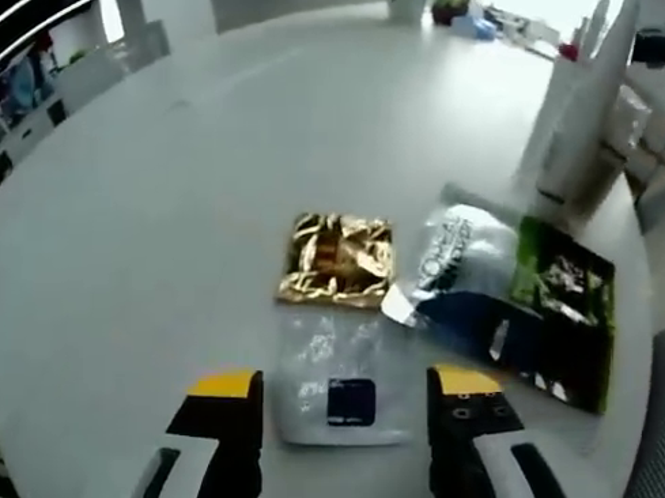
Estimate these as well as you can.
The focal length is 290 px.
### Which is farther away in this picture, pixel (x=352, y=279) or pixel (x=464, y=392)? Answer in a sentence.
Pixel (x=352, y=279) is farther.

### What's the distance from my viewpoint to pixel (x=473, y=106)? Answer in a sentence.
It's about 0.289 m away.

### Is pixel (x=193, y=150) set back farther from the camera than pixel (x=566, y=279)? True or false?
True

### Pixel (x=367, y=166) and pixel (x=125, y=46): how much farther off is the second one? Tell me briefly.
0.416 m more distance.

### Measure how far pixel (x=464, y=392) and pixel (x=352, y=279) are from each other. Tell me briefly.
~0.089 m

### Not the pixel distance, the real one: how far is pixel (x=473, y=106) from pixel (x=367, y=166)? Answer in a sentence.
That's roughly 0.194 m.

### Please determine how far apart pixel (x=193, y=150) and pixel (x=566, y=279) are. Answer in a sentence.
That's roughly 0.334 m.

